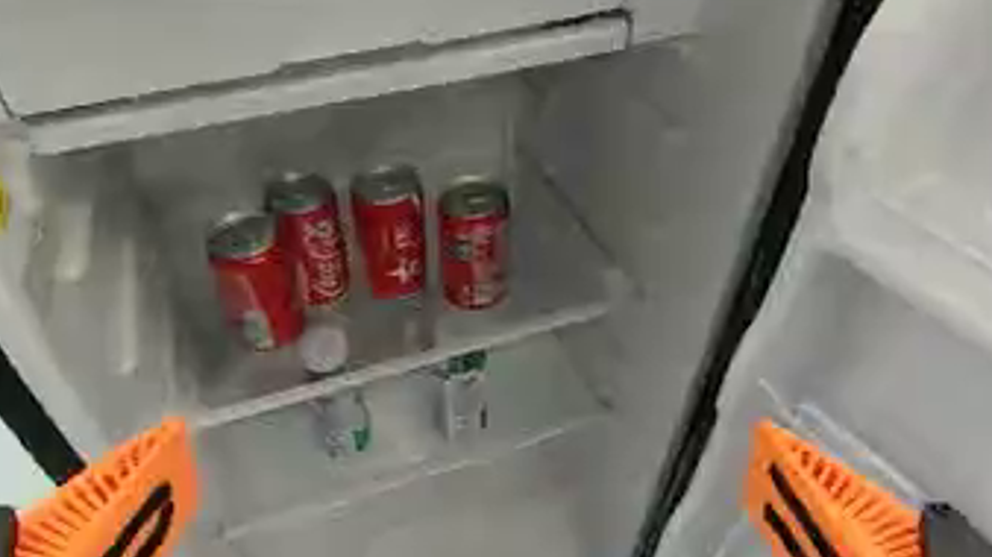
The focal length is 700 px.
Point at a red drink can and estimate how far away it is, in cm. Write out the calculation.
Location: (388, 197)
Edge pixels: (388, 165), (388, 297)
Apparent size = 297 - 165 = 132 px
Physical size ≈ 11.1 cm
Distance from the camera = focal length · physical size / apparent size = 700 · 11.1 / 132 = 58.9 cm
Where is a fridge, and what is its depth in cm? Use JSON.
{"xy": [908, 71], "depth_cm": 29.0}
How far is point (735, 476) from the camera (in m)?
0.460
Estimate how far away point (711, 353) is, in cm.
54.3
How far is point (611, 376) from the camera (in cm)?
70.1
